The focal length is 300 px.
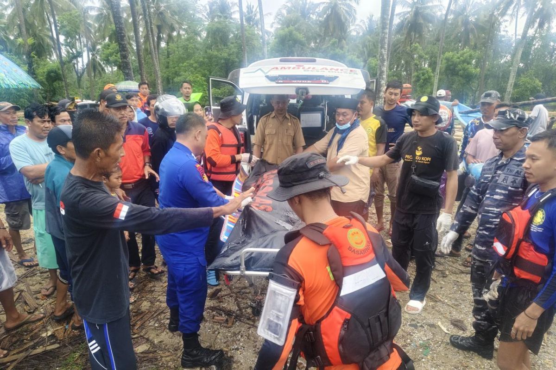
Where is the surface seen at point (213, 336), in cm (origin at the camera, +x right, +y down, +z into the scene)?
(-64, 150, 302)

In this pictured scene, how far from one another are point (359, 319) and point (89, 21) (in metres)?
49.1

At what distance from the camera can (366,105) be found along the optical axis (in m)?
4.58

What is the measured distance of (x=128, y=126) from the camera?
12.9 feet

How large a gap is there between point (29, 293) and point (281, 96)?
4158mm

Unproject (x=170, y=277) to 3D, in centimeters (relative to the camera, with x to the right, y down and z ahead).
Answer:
(-97, 83, 274)

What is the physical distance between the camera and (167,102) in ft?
13.2

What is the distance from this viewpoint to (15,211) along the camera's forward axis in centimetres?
426

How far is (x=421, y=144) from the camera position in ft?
10.2

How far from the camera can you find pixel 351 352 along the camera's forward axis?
1351mm

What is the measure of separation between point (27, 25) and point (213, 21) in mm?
19645

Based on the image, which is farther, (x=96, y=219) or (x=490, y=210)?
(x=490, y=210)

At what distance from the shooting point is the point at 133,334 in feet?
10.0

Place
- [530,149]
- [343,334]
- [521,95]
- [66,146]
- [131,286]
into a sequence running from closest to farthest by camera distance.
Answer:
[343,334], [530,149], [66,146], [131,286], [521,95]

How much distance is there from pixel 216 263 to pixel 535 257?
2.23 m

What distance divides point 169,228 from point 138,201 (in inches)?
98.4

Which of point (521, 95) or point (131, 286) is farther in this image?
point (521, 95)

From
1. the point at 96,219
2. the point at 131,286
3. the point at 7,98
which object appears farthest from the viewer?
the point at 7,98

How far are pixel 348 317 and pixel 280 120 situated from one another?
3.55m

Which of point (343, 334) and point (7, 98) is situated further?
point (7, 98)

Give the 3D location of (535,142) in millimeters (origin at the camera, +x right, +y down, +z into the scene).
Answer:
(1683, -277, 1994)

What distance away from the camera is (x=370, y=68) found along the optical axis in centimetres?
3378

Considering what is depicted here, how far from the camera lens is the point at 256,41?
3247 centimetres
